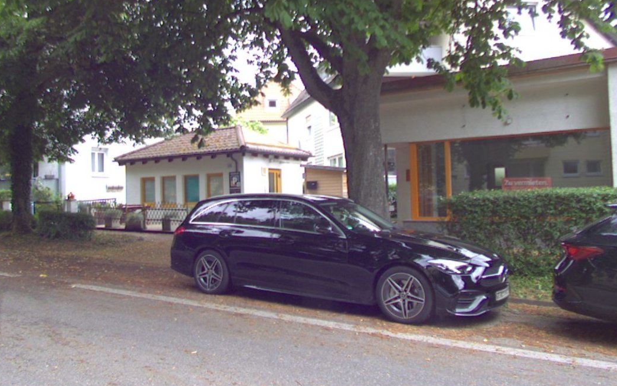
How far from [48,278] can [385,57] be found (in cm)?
678

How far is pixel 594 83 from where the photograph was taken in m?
13.6

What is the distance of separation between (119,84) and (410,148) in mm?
8072

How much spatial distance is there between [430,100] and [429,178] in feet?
7.97

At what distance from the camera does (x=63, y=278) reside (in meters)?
9.66

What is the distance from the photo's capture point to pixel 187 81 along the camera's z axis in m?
16.2

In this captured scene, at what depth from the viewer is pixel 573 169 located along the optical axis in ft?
60.2

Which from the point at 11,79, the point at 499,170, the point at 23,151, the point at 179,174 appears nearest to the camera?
the point at 11,79

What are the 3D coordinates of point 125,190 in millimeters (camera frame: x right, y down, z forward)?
(-9251, -91, 28833)

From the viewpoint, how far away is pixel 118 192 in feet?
92.8

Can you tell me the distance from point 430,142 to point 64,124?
1101 cm

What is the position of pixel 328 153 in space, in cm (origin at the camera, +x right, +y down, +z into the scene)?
(97, -204, 3169)

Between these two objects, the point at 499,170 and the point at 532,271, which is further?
the point at 499,170

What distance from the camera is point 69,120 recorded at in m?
16.3

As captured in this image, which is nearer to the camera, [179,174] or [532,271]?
[532,271]

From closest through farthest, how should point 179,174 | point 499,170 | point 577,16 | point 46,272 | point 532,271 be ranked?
point 577,16 → point 532,271 → point 46,272 → point 499,170 → point 179,174

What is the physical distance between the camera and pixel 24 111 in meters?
13.8

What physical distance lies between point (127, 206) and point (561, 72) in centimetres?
1670

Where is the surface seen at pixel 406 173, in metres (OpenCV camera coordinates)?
(2.65, -0.55, 17.20)

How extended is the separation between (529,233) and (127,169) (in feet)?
59.2

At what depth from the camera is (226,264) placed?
824cm

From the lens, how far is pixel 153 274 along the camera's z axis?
407 inches
